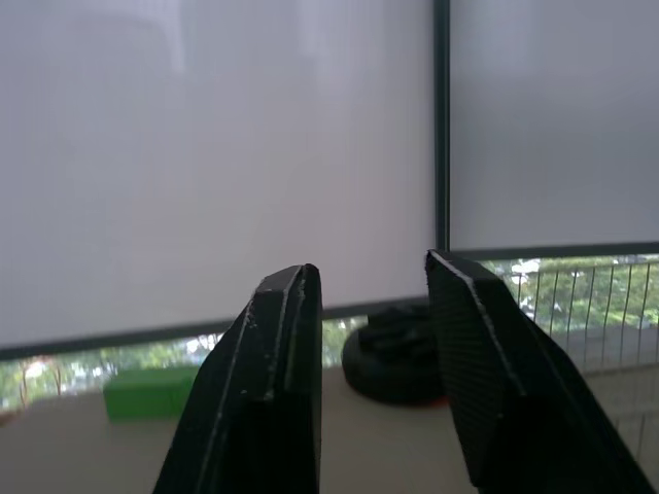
Input: Farther one, the spot at pixel (535, 358) or the spot at pixel (447, 211)?
Output: The spot at pixel (447, 211).
Input: Does the spot at pixel (275, 349) lie beyond 5in of the camera? (yes/no)
Output: No.
Input: How far away from the viewer does the spot at pixel (305, 313) sit?
Output: About 3.0in.
